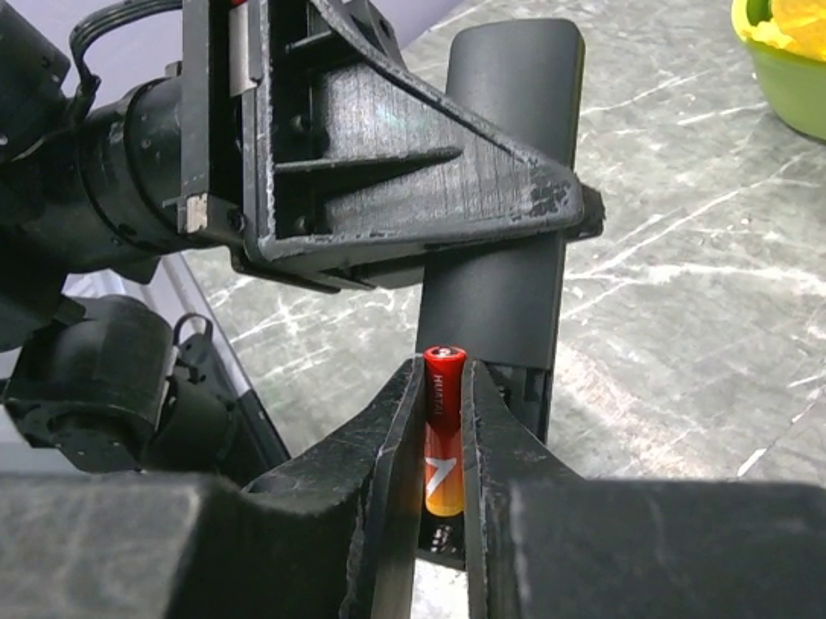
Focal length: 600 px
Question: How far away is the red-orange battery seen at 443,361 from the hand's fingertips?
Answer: 11 mm

